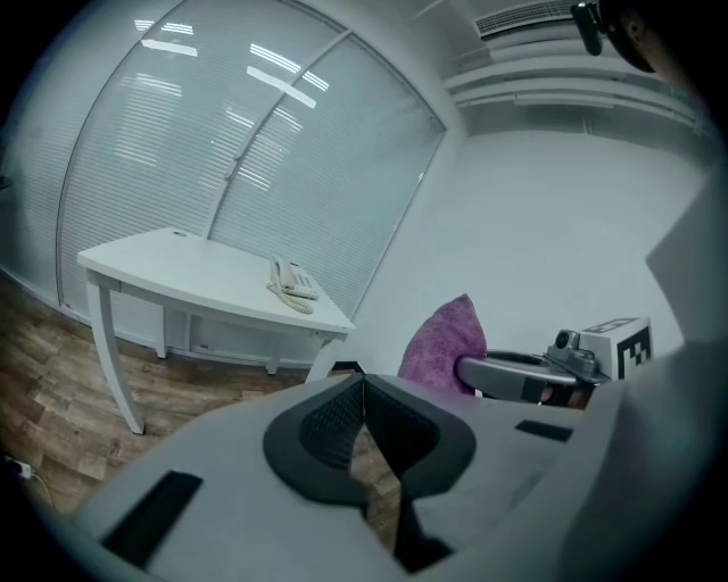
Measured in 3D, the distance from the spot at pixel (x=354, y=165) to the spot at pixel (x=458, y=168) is 0.85m.
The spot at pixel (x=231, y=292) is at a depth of 0.39m.
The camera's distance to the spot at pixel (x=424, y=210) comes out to 1.23m.
